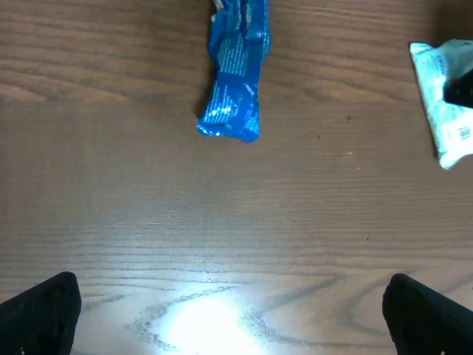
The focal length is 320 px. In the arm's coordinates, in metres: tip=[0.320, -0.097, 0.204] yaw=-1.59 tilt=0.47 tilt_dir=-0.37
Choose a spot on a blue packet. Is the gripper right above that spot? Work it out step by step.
Blue packet: pixel (239, 29)
Going straight down, the gripper lands at: (191, 209)
Offset right in the image ≈ 0.040 m
Offset up in the image ≈ 0.162 m
Image right, in the arm's axes = (cos(yaw), sin(yaw)) = (cos(-1.59), sin(-1.59)) = (-0.019, -1.000)
Image up, in the arm's axes = (-sin(yaw), cos(yaw)) = (1.000, -0.019)
Move = offset right * image right + offset up * image up = 0.040 * (-0.019, -1.000) + 0.162 * (1.000, -0.019) = (0.161, -0.043) m
New position = tip + move = (0.320, -0.097) + (0.161, -0.043) = (0.481, -0.140) m
Length of the move = sqrt(0.161^2 + (-0.043)^2) = 0.167 m
Lined up (within 0.02 m)? 0.167 >= 0.02, so no
